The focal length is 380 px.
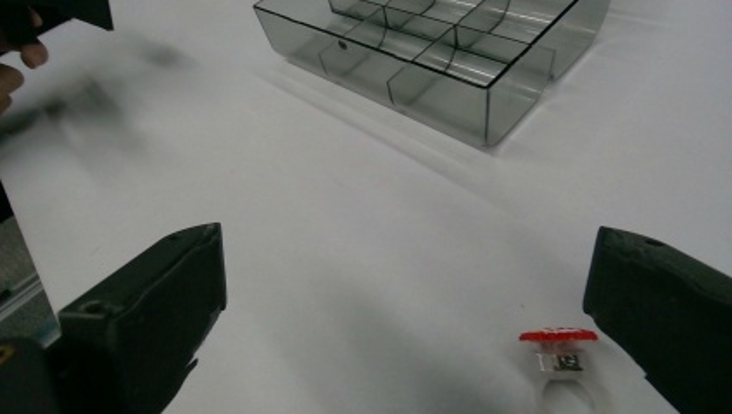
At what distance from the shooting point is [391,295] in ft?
0.525

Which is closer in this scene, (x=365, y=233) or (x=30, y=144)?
(x=365, y=233)

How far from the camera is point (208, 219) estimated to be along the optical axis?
0.690 feet

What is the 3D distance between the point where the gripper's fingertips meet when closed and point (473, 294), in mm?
60

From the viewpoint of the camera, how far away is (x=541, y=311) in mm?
142

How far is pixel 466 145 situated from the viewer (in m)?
0.198

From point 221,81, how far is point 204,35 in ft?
0.297

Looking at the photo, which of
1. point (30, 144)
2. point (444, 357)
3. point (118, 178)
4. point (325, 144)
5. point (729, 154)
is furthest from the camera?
point (30, 144)

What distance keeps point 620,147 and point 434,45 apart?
13.0cm

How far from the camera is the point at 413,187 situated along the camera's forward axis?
0.190 metres

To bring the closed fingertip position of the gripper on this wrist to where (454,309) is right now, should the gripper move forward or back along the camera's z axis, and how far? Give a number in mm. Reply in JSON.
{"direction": "forward", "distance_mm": 38}

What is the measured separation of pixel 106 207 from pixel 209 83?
0.121 meters

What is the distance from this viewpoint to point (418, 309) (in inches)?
6.05

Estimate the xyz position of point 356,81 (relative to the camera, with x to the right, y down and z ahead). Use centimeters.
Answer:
(-0.5, -7.7, 23.0)

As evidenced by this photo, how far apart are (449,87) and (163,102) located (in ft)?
0.772

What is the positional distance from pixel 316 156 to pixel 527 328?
141 mm

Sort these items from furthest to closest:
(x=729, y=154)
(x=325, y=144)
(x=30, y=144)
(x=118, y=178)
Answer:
(x=30, y=144) > (x=118, y=178) > (x=325, y=144) > (x=729, y=154)

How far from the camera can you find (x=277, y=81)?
0.901 feet

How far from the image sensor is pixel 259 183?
21.8 centimetres

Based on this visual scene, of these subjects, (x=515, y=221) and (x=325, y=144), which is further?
(x=325, y=144)

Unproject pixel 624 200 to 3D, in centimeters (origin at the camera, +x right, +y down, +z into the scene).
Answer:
(11.1, -0.2, 15.9)

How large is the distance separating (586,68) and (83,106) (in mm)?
384

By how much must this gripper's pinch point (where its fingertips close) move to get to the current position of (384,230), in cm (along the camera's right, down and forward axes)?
(0.0, 0.5, 6.7)

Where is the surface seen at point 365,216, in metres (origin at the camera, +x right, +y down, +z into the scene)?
(0.000, 0.005, 0.187)

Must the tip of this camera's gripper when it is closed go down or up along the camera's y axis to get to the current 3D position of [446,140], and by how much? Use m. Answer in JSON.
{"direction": "up", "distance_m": 0.042}

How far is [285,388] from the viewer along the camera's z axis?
0.485 ft
